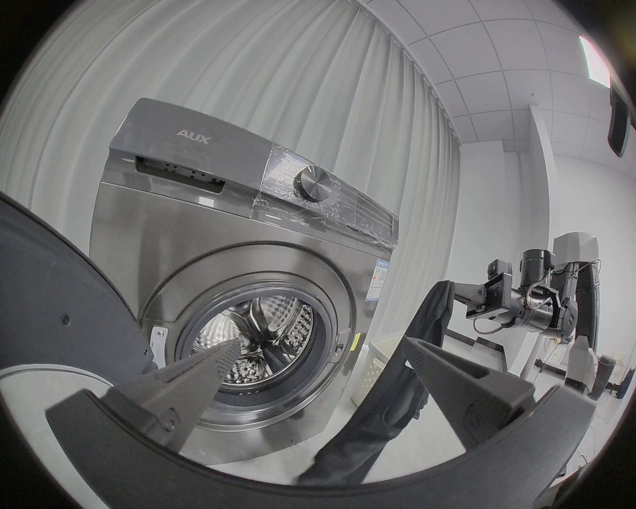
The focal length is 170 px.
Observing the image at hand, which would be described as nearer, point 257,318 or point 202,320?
point 202,320

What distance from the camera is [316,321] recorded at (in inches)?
14.98

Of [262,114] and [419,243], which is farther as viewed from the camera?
[419,243]

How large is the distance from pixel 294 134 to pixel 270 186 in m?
0.655

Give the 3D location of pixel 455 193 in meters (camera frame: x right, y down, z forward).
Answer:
(1.898, -0.839, 1.891)

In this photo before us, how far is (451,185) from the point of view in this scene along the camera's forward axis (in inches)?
69.55

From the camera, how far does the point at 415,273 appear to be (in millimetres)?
1474

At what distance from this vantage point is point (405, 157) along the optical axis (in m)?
1.106

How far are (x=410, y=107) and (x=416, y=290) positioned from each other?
172.6 cm

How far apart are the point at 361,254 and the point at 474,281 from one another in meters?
2.384

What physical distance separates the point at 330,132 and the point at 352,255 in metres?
0.755

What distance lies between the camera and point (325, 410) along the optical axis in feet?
1.442

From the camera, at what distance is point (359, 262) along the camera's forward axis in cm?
37.8

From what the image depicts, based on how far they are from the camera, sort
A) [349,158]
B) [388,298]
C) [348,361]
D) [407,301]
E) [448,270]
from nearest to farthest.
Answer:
[348,361] → [349,158] → [388,298] → [407,301] → [448,270]

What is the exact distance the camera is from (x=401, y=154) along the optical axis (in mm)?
1081

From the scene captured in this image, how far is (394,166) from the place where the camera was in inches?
41.20

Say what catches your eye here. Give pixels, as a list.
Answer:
- garment (397, 391)

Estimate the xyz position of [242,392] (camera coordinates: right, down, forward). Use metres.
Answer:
(-0.188, 0.345, 0.334)
